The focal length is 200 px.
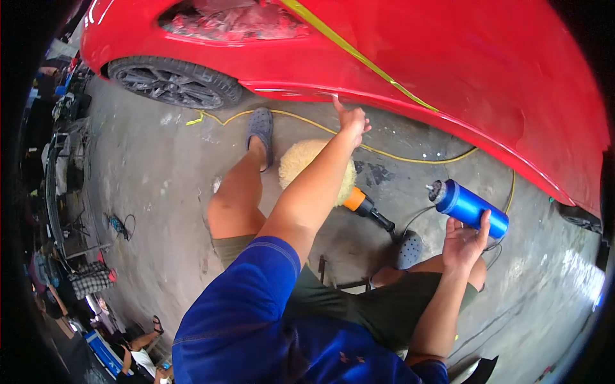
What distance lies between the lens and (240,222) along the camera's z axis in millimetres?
383

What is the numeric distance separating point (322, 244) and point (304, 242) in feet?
1.663

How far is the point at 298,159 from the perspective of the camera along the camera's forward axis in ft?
1.902

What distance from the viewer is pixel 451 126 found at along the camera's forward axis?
578mm

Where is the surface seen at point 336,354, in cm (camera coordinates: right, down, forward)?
(3.1, 22.8, 21.5)

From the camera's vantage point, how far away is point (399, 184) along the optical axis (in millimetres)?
736

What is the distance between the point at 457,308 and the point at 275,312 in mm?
363

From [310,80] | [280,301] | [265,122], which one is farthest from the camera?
[265,122]

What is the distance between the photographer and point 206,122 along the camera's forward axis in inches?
35.26

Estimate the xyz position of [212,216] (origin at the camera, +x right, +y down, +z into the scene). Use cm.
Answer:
(-21.9, 4.4, 38.4)

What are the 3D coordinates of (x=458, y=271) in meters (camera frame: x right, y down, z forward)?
(0.274, 0.144, 0.280)

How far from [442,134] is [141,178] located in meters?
1.785

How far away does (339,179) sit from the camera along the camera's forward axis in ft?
1.349

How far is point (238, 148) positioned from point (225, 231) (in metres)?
0.612

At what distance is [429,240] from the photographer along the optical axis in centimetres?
73.5

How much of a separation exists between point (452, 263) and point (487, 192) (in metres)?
0.651

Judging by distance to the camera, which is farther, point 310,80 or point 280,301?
point 310,80

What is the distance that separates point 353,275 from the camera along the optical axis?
0.825 meters

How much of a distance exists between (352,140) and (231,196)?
0.993ft

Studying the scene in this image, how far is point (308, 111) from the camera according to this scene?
0.812 meters

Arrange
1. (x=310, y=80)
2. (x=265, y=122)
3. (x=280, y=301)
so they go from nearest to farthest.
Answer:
(x=280, y=301) < (x=310, y=80) < (x=265, y=122)

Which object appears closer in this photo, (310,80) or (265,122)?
(310,80)
